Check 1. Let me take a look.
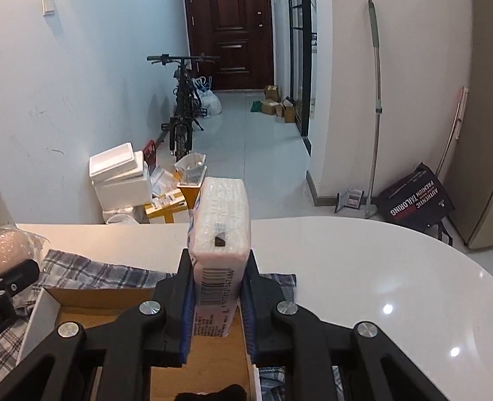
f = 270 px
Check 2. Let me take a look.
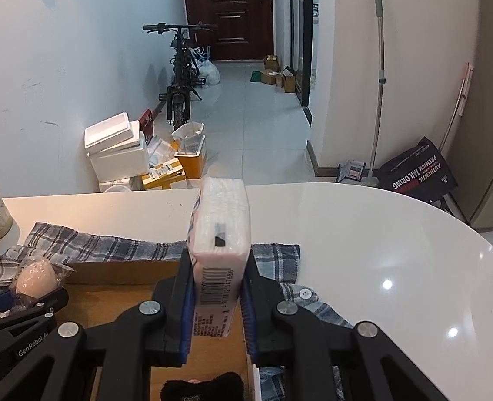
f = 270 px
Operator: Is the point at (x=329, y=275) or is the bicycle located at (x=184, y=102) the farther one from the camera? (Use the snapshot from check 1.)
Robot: The bicycle located at (x=184, y=102)
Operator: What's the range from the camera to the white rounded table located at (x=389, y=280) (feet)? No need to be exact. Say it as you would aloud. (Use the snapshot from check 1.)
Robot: One foot
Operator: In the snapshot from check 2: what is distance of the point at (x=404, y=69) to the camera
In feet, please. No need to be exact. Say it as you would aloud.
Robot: Three feet
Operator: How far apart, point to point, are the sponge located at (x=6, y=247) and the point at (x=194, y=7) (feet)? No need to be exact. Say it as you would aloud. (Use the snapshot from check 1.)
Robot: Thirteen feet
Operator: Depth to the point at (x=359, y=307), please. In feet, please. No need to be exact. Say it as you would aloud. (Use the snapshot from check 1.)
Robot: One foot
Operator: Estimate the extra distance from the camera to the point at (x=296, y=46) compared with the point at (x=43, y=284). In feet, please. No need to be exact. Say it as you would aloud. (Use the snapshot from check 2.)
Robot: Seven feet
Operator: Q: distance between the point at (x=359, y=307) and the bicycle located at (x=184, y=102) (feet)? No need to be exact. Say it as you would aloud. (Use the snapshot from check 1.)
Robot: Seven feet
